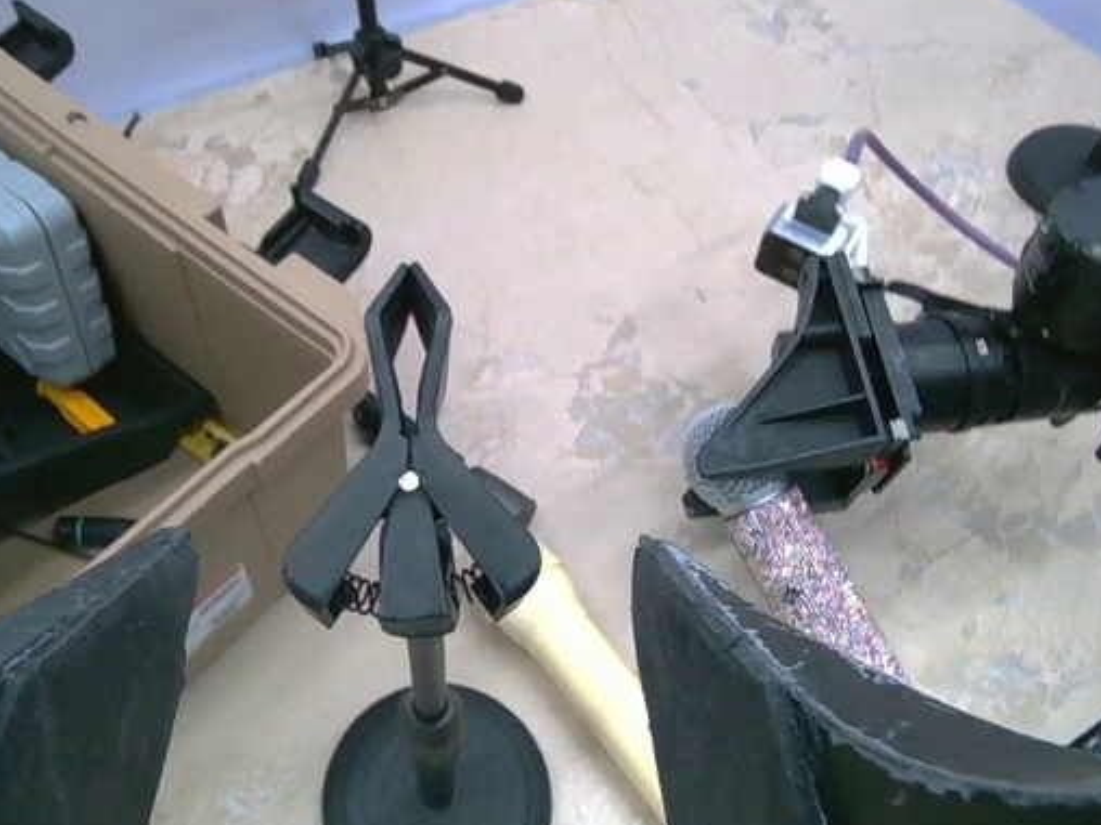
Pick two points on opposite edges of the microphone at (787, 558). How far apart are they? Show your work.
Actual span ≈ 3.8 cm
Opposite edges: (755, 579), (825, 535)
Span in pixels = √((825 - 755)² + (579 - 535)²) = 83 px
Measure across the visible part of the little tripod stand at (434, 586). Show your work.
Actual span ≈ 4.7 cm
Opposite edges: (294, 593), (532, 582)
Span in pixels = √((532 - 294)² + (593 - 582)²) = 238 px
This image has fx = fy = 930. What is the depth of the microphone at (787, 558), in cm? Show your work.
Depth = focal length · actual span / span in pixels = 930 · 3.8 / 83 = 42.6 cm
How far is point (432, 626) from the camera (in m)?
0.186
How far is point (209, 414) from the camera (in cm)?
54.1
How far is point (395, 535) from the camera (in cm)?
18.6
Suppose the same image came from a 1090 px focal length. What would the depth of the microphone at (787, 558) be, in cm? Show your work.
Depth = focal length · actual span / span in pixels = 1090 · 3.8 / 83 = 49.9 cm
